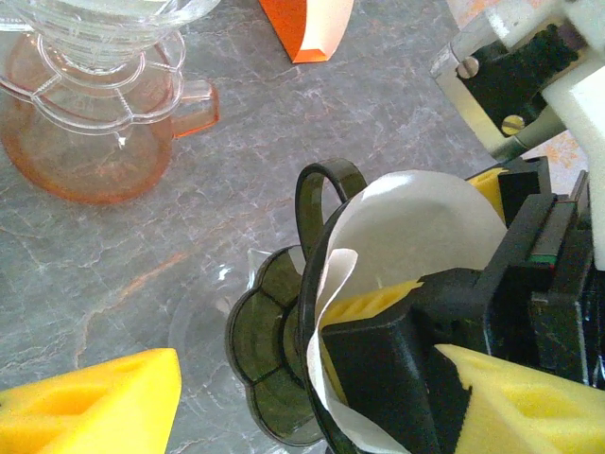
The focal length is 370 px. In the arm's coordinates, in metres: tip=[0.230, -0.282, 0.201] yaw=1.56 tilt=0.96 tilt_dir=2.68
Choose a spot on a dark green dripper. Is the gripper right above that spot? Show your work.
Dark green dripper: pixel (269, 350)
Where the gripper would land: (155, 370)
Error right in the image ≈ 0.027 m
Error up in the image ≈ 0.008 m
Image right, in the arm's axes = (cos(yaw), sin(yaw)) = (cos(1.56), sin(1.56)) = (0.011, 1.000)
Image up, in the arm's axes = (-sin(yaw), cos(yaw)) = (-1.000, 0.011)
Move = error right * image right + error up * image up = 0.027 * (0.011, 1.000) + 0.008 * (-1.000, 0.011) = (-0.008, 0.027) m
Target = tip + move = (0.230, -0.282) + (-0.008, 0.027) = (0.222, -0.255) m
Length of the move = sqrt((-0.008)^2 + 0.027^2) = 0.028 m
Lined up (within 0.02 m)? 0.028 >= 0.02, so no
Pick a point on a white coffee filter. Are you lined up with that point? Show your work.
White coffee filter: pixel (425, 227)
Where the gripper would land: (155, 370)
Error right in the image ≈ 0.056 m
Error up in the image ≈ 0.051 m
Image right, in the arm's axes = (cos(yaw), sin(yaw)) = (cos(1.56), sin(1.56)) = (0.011, 1.000)
Image up, in the arm's axes = (-sin(yaw), cos(yaw)) = (-1.000, 0.011)
Move = error right * image right + error up * image up = 0.056 * (0.011, 1.000) + 0.051 * (-1.000, 0.011) = (-0.050, 0.057) m
Target = tip + move = (0.230, -0.282) + (-0.050, 0.057) = (0.180, -0.225) m
Length of the move = sqrt((-0.050)^2 + 0.057^2) = 0.076 m
Lined up (within 0.02 m)? 0.076 >= 0.02, so no
